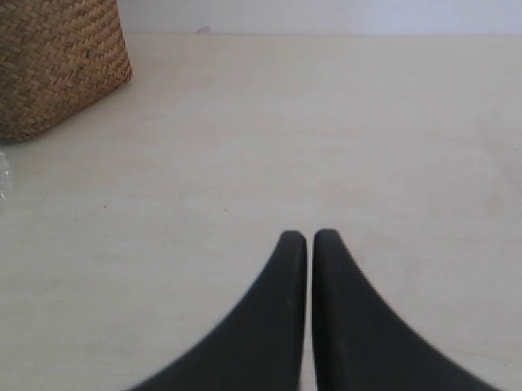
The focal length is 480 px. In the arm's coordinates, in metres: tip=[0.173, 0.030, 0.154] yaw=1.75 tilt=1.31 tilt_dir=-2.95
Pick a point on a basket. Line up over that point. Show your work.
Basket: at (54, 28)
Going straight down, the gripper lands: below the picture
Gap right in the picture ≈ -0.235 m
Gap up in the picture ≈ 0.340 m
Picture right, in the arm's axes = (cos(yaw), sin(yaw)) = (cos(1.75), sin(1.75)) = (-0.178, 0.984)
Picture up, in the arm's axes = (-sin(yaw), cos(yaw)) = (-0.984, -0.178)
Move = gap right × picture right + gap up × picture up = -0.235 × (-0.178, 0.984) + 0.340 × (-0.984, -0.178) = (-0.293, -0.292) m
New position = tip + move = (0.173, 0.030) + (-0.293, -0.292) = (-0.120, -0.262) m
Length of the move = √((-0.293)² + (-0.292)²) = 0.414 m
Already lined up (within 0.02 m)? 0.414 ≥ 0.02, so no
